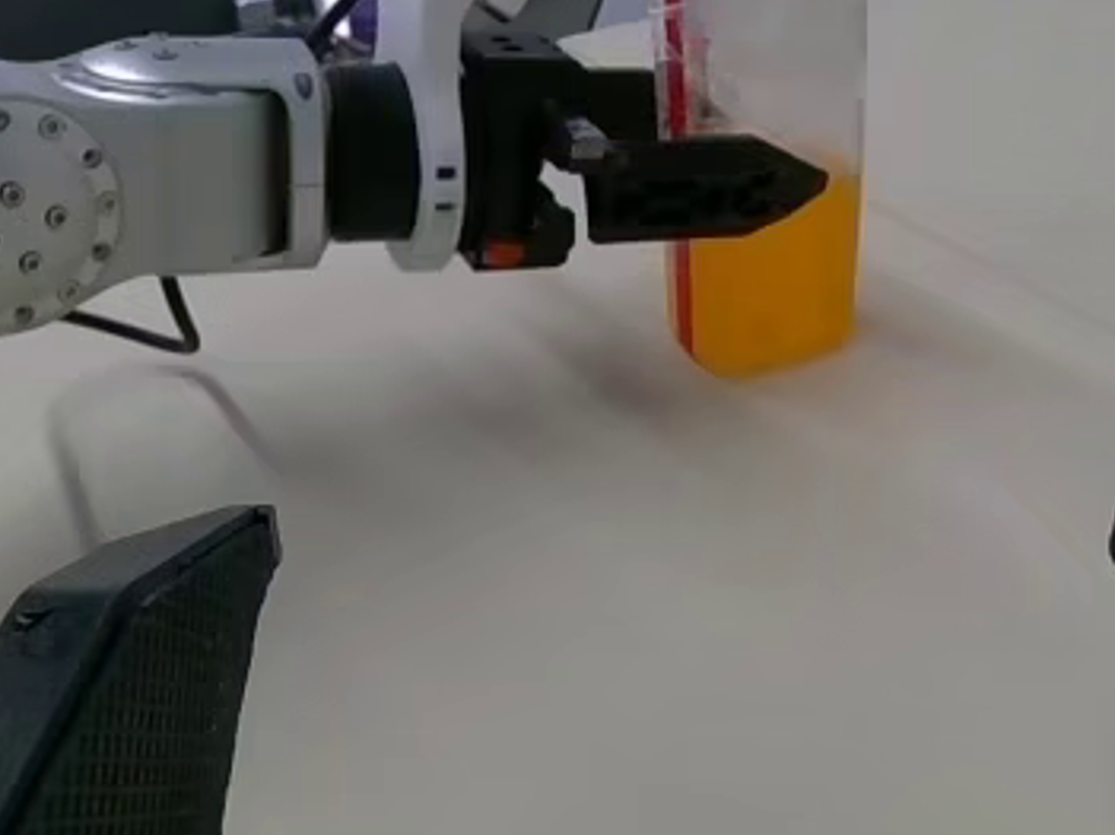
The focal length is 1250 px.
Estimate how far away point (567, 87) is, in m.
0.341
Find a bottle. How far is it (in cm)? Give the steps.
Location: (760, 17)
Opposite edges: (659, 100), (862, 100)
Apparent size = 862 − 659 = 203 px
Physical size ≈ 5.9 cm
Distance = focal length × physical size ÷ apparent size = 1250 × 5.9 ÷ 203 = 36.3 cm
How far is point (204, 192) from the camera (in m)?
0.312
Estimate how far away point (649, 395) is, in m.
0.392
